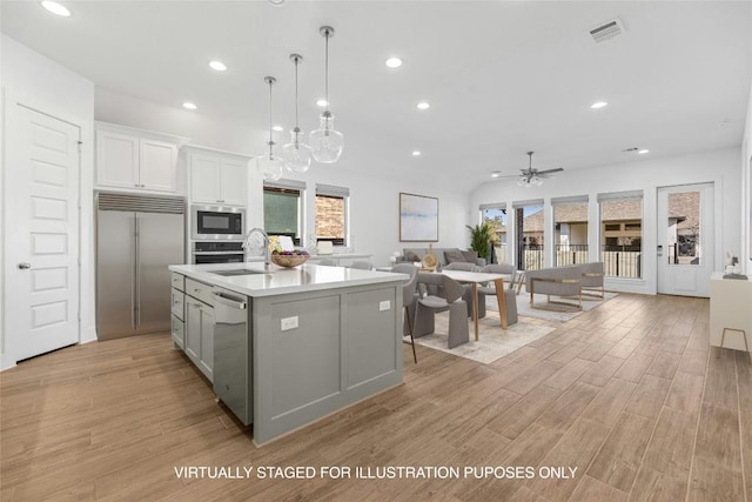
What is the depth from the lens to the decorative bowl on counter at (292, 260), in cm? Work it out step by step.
Edges: (270, 258), (310, 257)
True size across the view ≈ 36.2 cm
Size in the image = √((310 − 270)² + (258 − 257)²) = 40 px
Focal length ≈ 330 px
Depth = focal length × true size ÷ size in the image = 330 × 36.2 ÷ 40 = 298.7 cm
